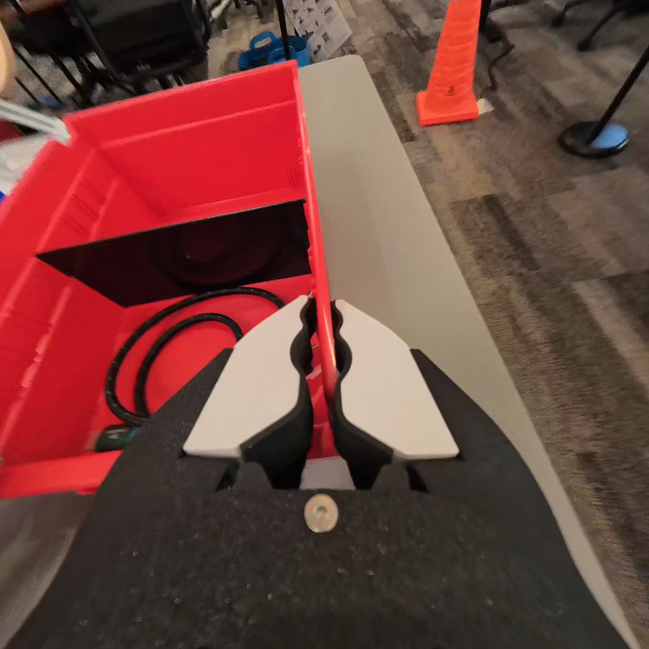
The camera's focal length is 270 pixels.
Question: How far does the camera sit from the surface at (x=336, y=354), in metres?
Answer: About 0.106 metres.

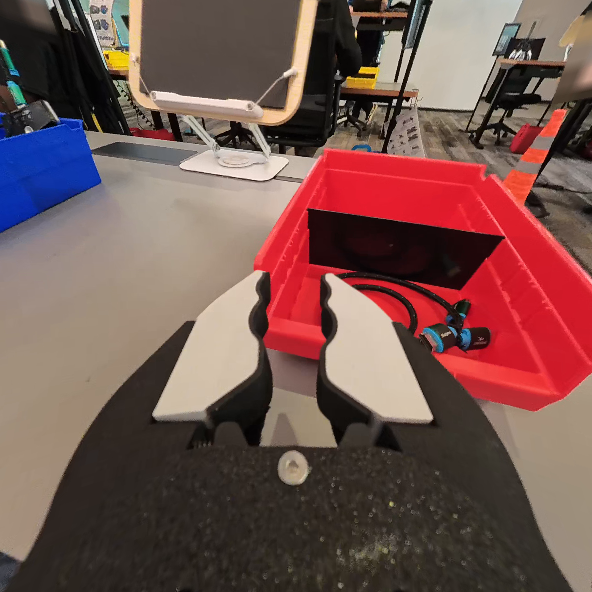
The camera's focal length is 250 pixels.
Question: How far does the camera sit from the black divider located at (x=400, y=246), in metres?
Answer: About 0.275 metres.

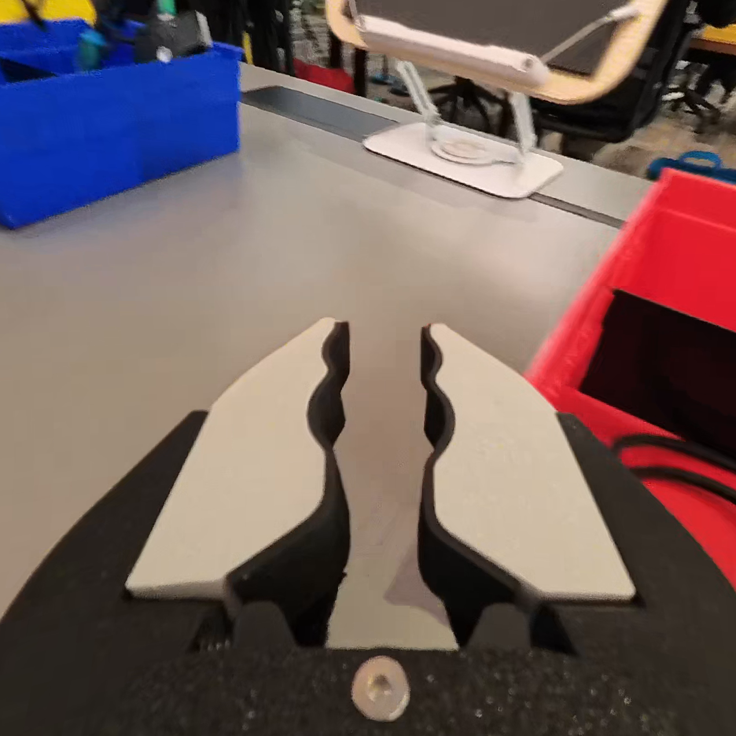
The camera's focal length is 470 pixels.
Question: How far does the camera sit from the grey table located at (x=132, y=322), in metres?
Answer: About 0.322 metres.

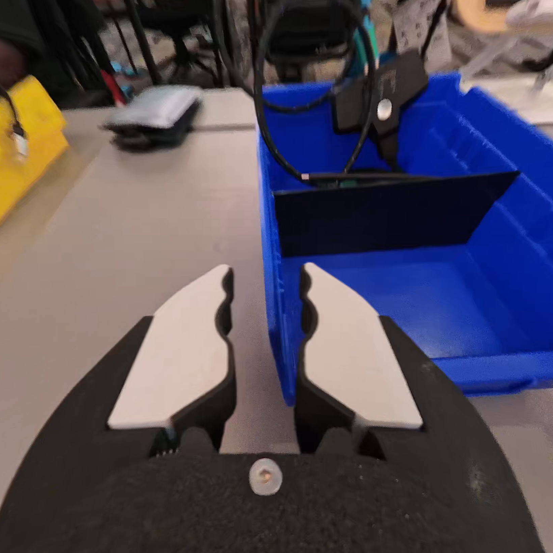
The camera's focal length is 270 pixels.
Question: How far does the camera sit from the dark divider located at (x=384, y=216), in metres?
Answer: About 0.245 metres.

